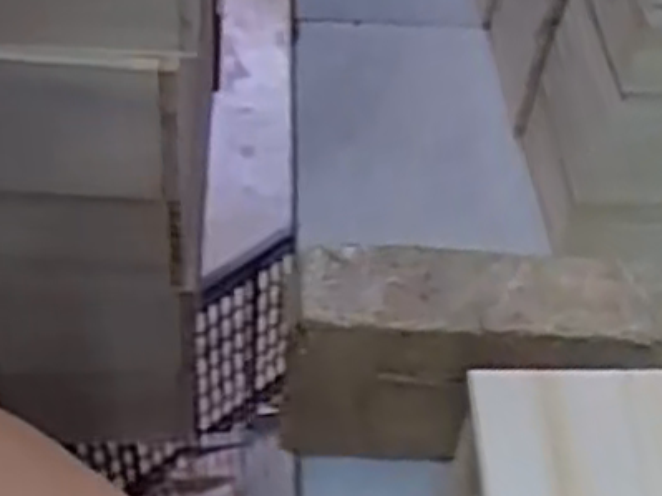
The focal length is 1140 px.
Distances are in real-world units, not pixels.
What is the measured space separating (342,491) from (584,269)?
15.8cm

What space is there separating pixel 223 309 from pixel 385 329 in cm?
71.4

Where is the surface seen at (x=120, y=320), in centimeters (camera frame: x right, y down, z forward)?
(-12.2, 4.2, 67.7)

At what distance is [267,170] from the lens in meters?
1.605

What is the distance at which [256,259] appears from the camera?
112.2 centimetres

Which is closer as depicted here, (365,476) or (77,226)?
(365,476)

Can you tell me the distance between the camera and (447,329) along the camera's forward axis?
45.5 cm

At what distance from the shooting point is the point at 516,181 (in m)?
0.649

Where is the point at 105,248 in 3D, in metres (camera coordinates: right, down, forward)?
(-0.119, 0.000, 0.613)

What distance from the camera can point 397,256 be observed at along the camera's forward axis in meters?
0.470

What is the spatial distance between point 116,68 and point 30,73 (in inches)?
1.45

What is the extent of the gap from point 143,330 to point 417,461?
0.229 m

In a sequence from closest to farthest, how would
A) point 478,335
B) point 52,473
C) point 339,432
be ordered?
point 52,473 < point 478,335 < point 339,432

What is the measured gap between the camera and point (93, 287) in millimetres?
646

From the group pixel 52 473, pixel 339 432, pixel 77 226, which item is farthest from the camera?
pixel 77 226

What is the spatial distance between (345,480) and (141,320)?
20.1 centimetres

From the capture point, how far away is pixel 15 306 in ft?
2.157

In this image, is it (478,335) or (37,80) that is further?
(37,80)

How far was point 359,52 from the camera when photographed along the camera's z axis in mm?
699

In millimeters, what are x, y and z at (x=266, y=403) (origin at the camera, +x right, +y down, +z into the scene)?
(-71, 173, 1284)

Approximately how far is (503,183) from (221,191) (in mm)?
842

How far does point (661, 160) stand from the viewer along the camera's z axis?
1.718 ft
